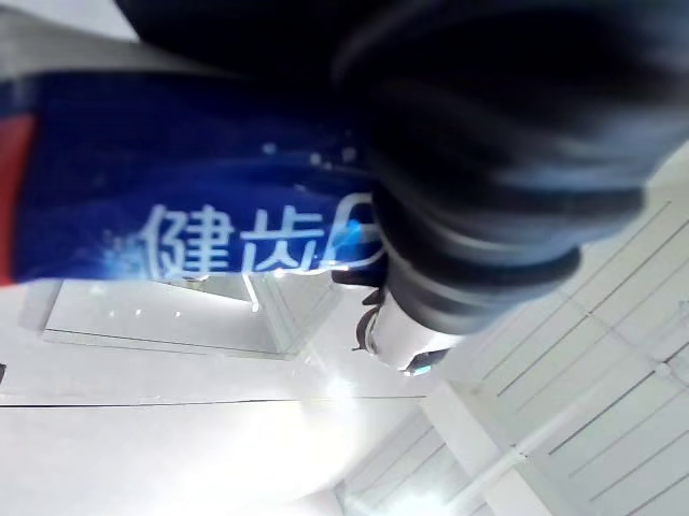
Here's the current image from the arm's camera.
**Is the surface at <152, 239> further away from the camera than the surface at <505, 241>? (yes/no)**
yes

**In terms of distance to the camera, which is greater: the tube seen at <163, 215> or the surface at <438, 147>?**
tube seen at <163, 215>

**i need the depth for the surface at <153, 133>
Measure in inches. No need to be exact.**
4

